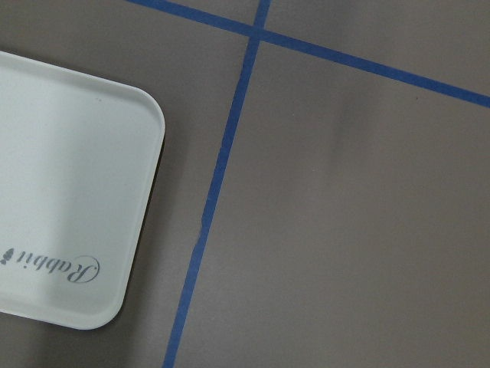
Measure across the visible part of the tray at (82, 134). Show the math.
Actual size ≈ 23.0 cm
Edges: (32, 318), (86, 74)
Apparent size = √((86 − 32)² + (318 − 74)²) = 250 px
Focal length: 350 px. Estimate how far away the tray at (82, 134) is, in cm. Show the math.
Depth = focal length × actual size / apparent size = 350 × 23.0 / 250 = 32.2 cm
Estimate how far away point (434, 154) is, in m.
0.347
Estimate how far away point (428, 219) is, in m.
0.351
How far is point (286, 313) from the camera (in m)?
0.347
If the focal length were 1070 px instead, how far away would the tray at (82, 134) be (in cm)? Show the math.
Depth = focal length × actual size / apparent size = 1070 × 23.0 / 250 = 98.4 cm
